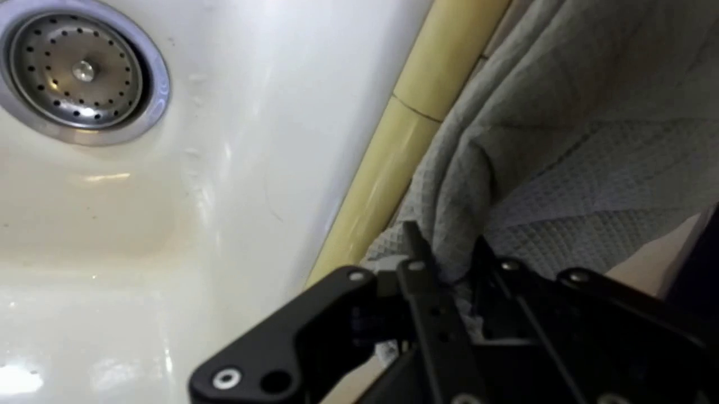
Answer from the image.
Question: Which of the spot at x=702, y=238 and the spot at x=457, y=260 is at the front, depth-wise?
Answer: spot at x=457, y=260

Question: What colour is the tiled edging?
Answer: The edging is yellow.

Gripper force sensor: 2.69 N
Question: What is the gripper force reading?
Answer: 2.69 N.

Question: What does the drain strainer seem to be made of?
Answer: Metal, likely stainless steel.

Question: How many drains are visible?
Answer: There is one drain visible.

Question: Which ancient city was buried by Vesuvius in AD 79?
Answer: Pompeii was buried by the eruption of Vesuvius in AD 79.

